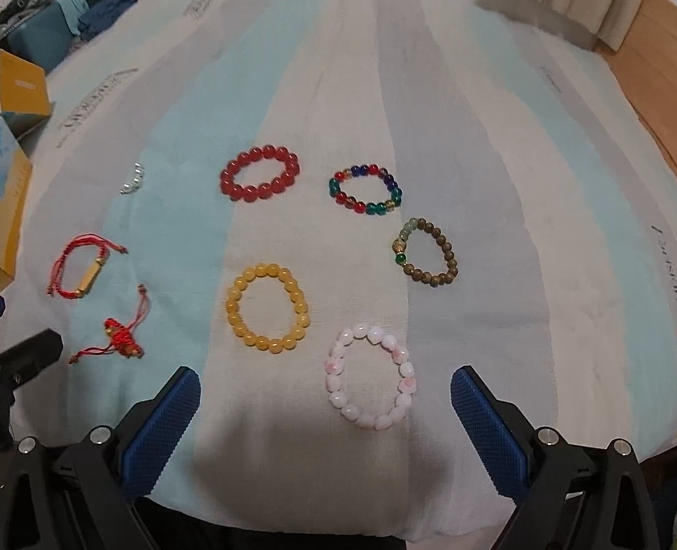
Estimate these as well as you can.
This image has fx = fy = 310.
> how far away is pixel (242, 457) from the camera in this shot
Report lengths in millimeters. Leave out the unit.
174
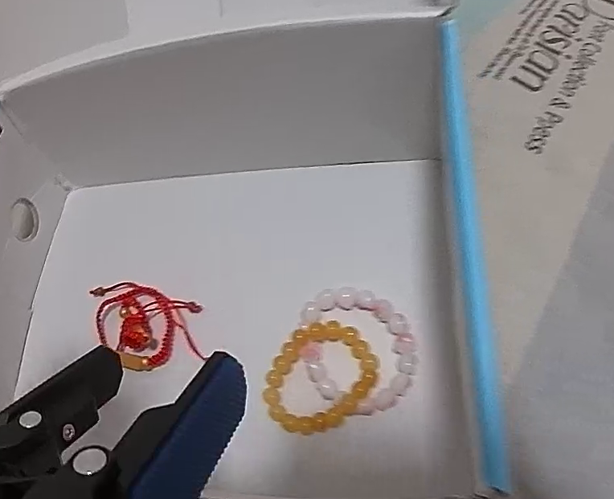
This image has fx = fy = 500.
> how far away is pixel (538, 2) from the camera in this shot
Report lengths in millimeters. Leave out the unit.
413
